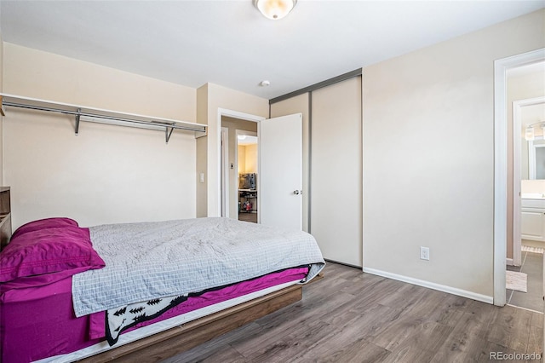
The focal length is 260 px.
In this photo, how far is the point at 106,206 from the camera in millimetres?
3137

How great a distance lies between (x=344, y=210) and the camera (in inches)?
137

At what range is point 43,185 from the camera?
2.74 metres

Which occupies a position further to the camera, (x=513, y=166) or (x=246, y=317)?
(x=513, y=166)

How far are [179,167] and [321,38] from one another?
98.0 inches

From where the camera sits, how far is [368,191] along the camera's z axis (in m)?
3.17

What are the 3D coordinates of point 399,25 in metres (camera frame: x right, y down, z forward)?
(1.13, -1.38, 2.33)

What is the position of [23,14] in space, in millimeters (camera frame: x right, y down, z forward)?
(-2054, -1380, 2168)

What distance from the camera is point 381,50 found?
2795mm

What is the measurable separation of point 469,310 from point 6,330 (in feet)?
9.93

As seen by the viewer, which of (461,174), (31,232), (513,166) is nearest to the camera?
(31,232)

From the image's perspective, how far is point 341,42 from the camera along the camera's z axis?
2611mm

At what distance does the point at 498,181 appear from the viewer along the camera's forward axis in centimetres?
230

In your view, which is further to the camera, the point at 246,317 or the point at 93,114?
the point at 93,114

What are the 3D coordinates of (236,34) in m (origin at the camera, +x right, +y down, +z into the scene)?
(-0.34, -1.37, 2.46)

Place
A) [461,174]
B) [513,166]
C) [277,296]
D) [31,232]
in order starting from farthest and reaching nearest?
[513,166] > [461,174] > [277,296] > [31,232]

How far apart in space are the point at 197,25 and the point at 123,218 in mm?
2388

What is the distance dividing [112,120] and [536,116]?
19.8 feet

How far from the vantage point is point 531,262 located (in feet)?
11.5

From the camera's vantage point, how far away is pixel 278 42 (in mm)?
2602

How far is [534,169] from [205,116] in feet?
17.5

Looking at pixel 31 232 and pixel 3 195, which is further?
pixel 3 195

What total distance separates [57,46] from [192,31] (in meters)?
1.48
